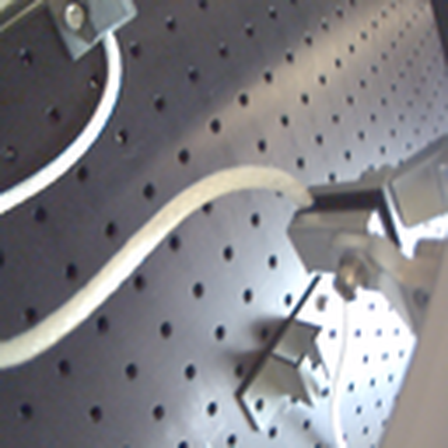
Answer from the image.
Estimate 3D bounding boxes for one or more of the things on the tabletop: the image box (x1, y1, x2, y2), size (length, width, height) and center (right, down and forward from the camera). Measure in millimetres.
1. silver metal bracket: [238, 308, 329, 430], [64, 53, 29], [48, 81, 227] mm

